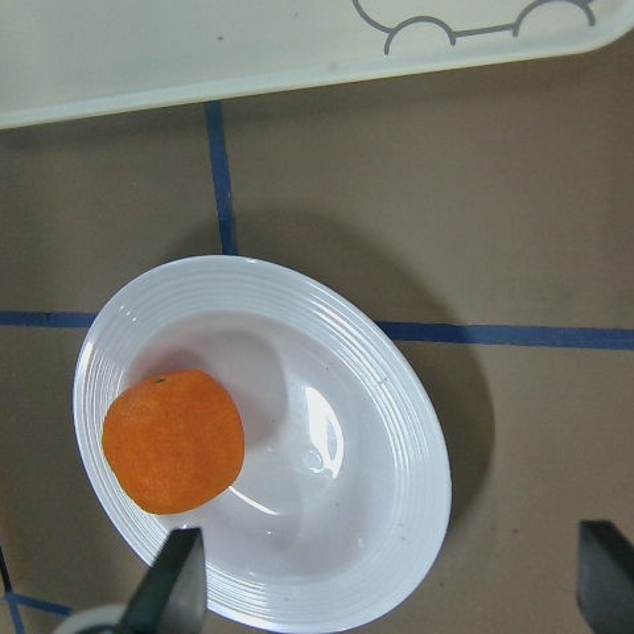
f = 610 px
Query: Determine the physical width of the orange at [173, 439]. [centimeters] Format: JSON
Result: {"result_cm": 6.8}
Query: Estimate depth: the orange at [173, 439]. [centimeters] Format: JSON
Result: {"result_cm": 30.4}
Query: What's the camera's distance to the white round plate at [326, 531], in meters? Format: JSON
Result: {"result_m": 0.351}
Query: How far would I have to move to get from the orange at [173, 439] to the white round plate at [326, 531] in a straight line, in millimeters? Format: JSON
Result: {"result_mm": 108}
